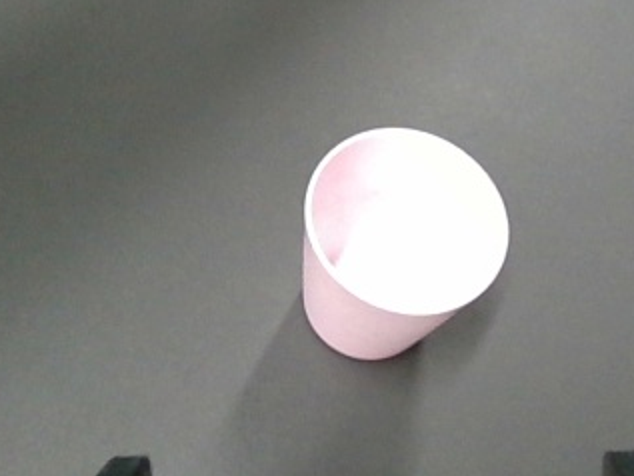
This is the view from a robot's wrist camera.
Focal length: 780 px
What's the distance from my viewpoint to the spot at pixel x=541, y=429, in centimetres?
33.3

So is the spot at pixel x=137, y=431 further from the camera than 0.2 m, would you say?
Yes

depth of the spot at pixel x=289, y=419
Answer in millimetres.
323

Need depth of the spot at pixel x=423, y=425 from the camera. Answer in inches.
12.9

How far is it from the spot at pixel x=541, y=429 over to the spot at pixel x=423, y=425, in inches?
2.1

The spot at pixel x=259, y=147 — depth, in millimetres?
382

